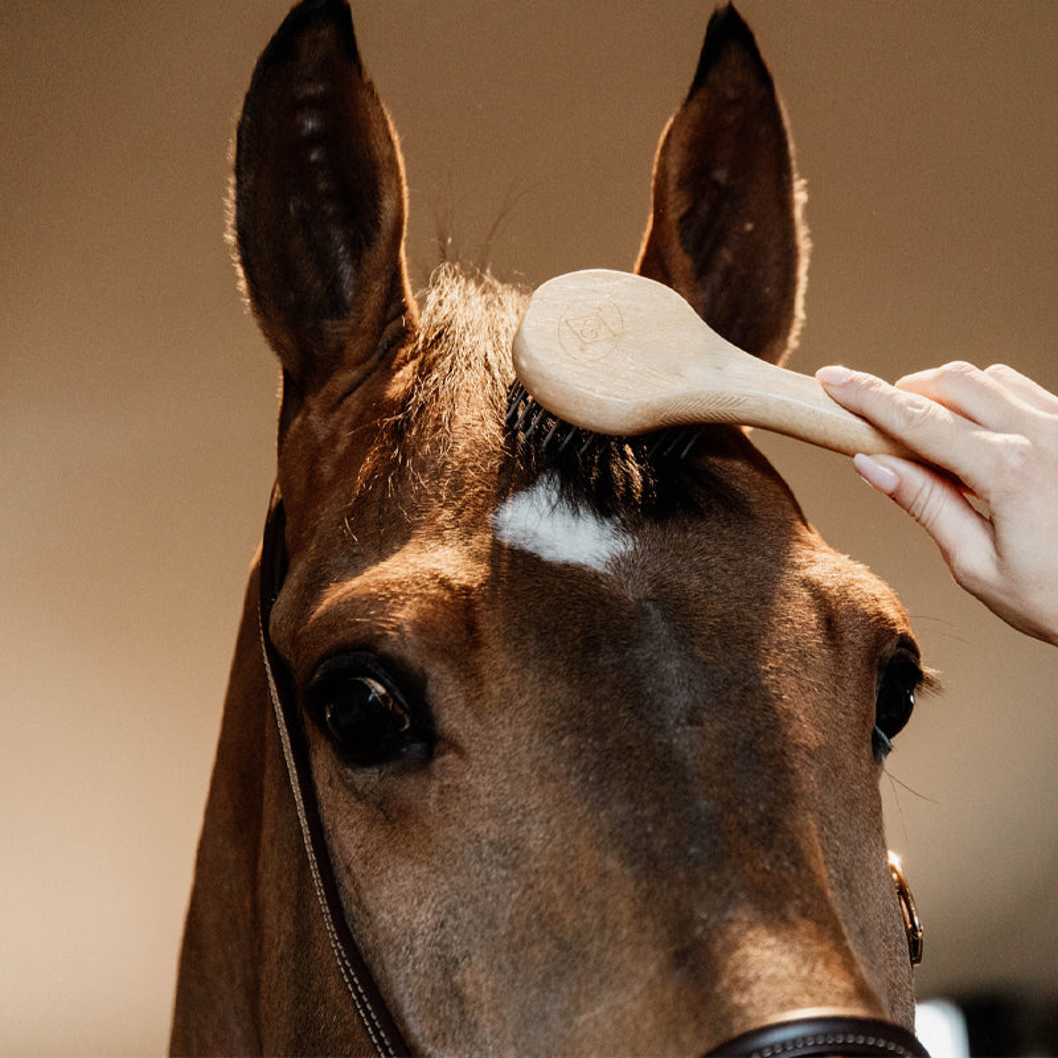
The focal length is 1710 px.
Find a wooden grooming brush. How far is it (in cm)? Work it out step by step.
Location: (659, 372)
Endpoints: (516, 336), (905, 451)
Apparent size = sqrt((905 - 516)**2 + (451 - 336)**2) = 406 px
True size ~ 17.0 cm
Distance from the camera = focal length * true size / apparent size = 1710 * 17.0 / 406 = 71.6 cm
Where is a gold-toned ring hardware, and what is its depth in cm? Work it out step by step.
Location: (907, 910)
Endpoints: (893, 852), (919, 962)
Apparent size = sqrt((919 - 893)**2 + (962 - 852)**2) = 113 px
True size ~ 5.3 cm
Distance from the camera = focal length * true size / apparent size = 1710 * 5.3 / 113 = 80.2 cm
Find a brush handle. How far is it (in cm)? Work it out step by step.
Location: (776, 406)
Endpoints: (689, 380), (909, 451)
Apparent size = sqrt((909 - 689)**2 + (451 - 380)**2) = 231 px
True size ~ 9.7 cm
Distance from the camera = focal length * true size / apparent size = 1710 * 9.7 / 231 = 71.8 cm
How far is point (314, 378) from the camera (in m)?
0.843
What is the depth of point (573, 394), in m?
0.704
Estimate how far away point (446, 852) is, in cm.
67.0
